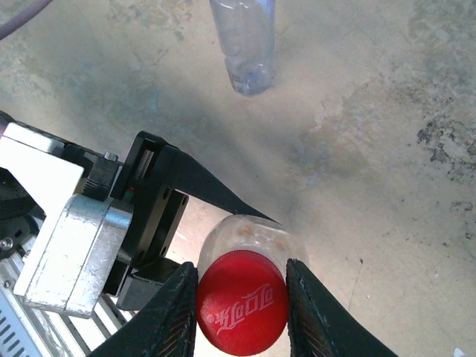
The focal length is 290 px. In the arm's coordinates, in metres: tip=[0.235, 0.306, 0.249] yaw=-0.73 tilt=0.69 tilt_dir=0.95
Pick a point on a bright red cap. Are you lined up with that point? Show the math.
Bright red cap: at (242, 301)
Spot straight below the gripper: (242, 276)
Error right in the picture ~ 0.001 m
Error up in the picture ~ -0.006 m
Picture right, in the arm's axes = (cos(yaw), sin(yaw)) = (cos(-0.73), sin(-0.73)) = (0.745, -0.667)
Picture up, in the arm's axes = (-sin(yaw), cos(yaw)) = (0.667, 0.745)
Move = error right * picture right + error up * picture up = 0.001 * (0.745, -0.667) + (-0.006) * (0.667, 0.745) = (-0.003, -0.005) m
New position = tip + move = (0.235, 0.306) + (-0.003, -0.005) = (0.232, 0.301) m
Length of the move = sqrt((-0.003)**2 + (-0.005)**2) = 0.006 m
Lined up (within 0.02 m)? 0.006 < 0.02, so yes
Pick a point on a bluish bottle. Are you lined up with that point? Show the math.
Bluish bottle: at (245, 44)
Spot straight below the gripper: (242, 276)
Error right in the picture ~ -0.009 m
Error up in the picture ~ 0.183 m
Picture right, in the arm's axes = (cos(yaw), sin(yaw)) = (cos(-0.73), sin(-0.73)) = (0.745, -0.667)
Picture up, in the arm's axes = (-sin(yaw), cos(yaw)) = (0.667, 0.745)
Move = error right * picture right + error up * picture up = -0.009 * (0.745, -0.667) + 0.183 * (0.667, 0.745) = (0.115, 0.142) m
New position = tip + move = (0.235, 0.306) + (0.115, 0.142) = (0.350, 0.448) m
Length of the move = sqrt(0.115**2 + 0.142**2) = 0.183 m
Lined up (within 0.02 m)? 0.183 >= 0.02, so no
